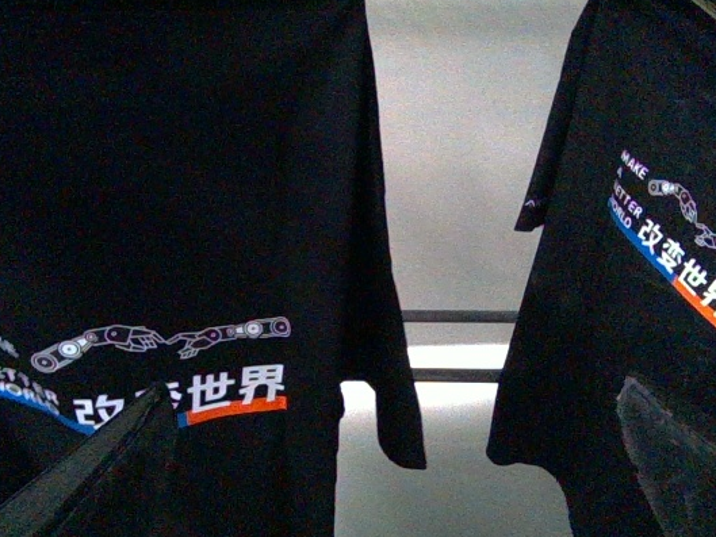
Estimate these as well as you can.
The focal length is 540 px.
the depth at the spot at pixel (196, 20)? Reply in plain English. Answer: In camera coordinates, the spot at pixel (196, 20) has a depth of 25.4 cm.
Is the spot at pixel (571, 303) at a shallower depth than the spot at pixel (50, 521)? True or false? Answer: False.
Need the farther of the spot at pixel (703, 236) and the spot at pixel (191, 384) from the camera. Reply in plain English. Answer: Of the spot at pixel (703, 236) and the spot at pixel (191, 384), the one with the larger depth is the spot at pixel (703, 236).
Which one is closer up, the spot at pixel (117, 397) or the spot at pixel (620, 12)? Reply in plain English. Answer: In this photo, of the spot at pixel (117, 397) and the spot at pixel (620, 12), the one closer to the camera is the spot at pixel (117, 397).
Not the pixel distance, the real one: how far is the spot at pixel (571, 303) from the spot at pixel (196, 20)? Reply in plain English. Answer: The straight-line distance between the spot at pixel (571, 303) and the spot at pixel (196, 20) is 62.2 cm.
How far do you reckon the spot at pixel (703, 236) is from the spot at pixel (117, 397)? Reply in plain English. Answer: distance from the spot at pixel (703, 236) to the spot at pixel (117, 397) is roughly 52.2 cm
